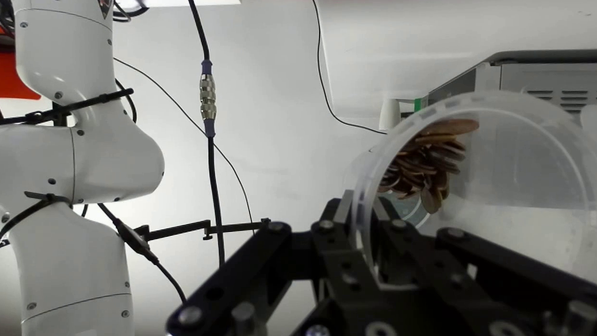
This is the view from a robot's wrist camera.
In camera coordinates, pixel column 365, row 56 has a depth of 600mm.
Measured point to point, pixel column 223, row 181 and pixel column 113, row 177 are 1495mm apart.
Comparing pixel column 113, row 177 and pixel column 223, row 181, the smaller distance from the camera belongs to pixel column 113, row 177.
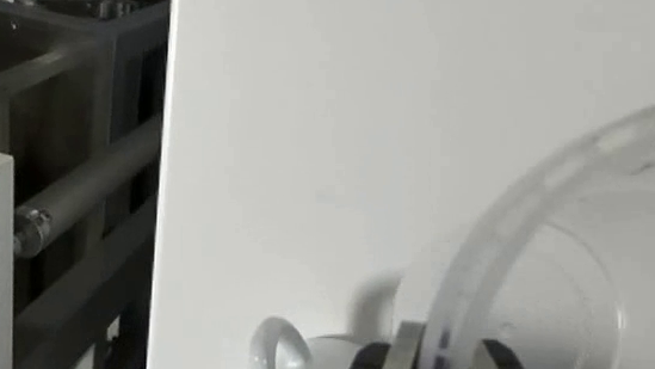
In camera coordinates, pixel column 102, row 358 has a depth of 1228mm.
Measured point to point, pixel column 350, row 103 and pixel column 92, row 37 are 748mm apart.
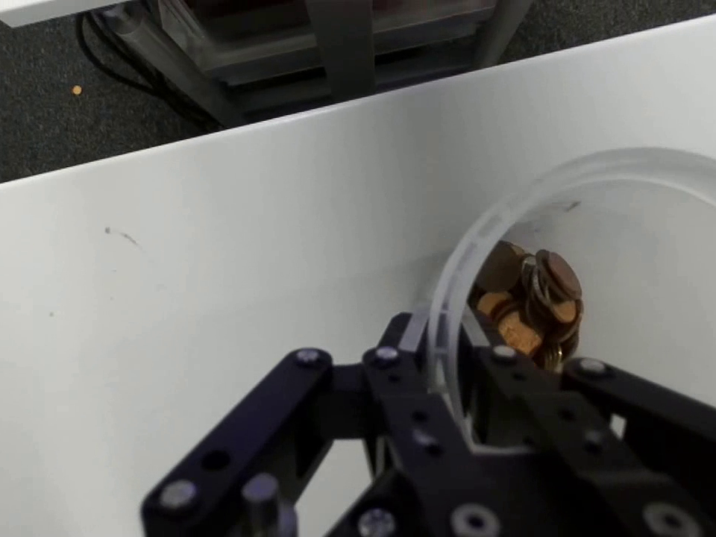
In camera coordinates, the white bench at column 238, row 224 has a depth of 269mm.
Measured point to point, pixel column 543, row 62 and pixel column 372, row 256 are 129mm apart.
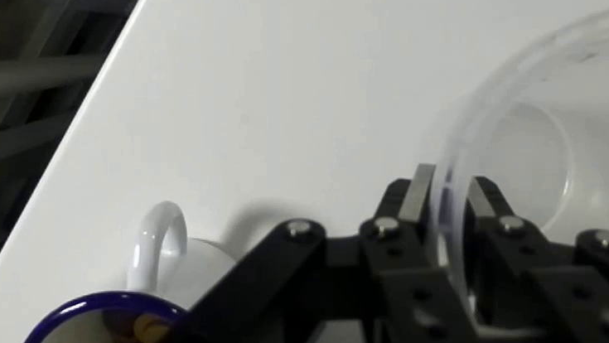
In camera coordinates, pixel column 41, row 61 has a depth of 714mm.
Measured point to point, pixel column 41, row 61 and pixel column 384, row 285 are 718mm apart.
